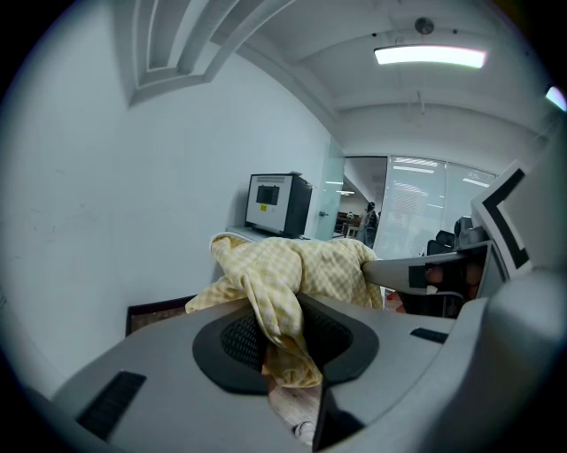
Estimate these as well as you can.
Operator: Can you tell how far the spot at pixel <172, 159> is from the camera?
A. 732 mm
B. 390 mm
C. 208 mm
Robot: A
Operator: Compute the depth of the spot at pixel <386, 155> in camera coordinates.
A. 3204 mm
B. 1881 mm
Robot: B
Operator: In the actual world, the spot at pixel <386, 155> is how far from the spot at pixel <267, 210>?
A. 3623 mm
B. 2489 mm
Robot: B
Operator: In three-dimensional space, how far apart are the spot at pixel <198, 264> and the spot at pixel <172, 159>?
A. 878 mm
B. 1812 mm
Robot: A
Operator: How far does the spot at pixel <304, 257> sit from the spot at pixel <276, 311>?
A. 49 mm
B. 81 mm
C. 30 mm
D. 133 mm
Robot: A
Operator: Estimate the distance from the camera to the spot at pixel <304, 257>.
A. 112 mm
B. 53 mm
C. 235 mm
Robot: A
Operator: Depth estimate for the spot at pixel <276, 311>, please.
A. 43 mm
B. 82 mm
Robot: B
Operator: i need the depth for the spot at pixel <198, 264>
A. 517 mm
B. 1048 mm
Robot: B
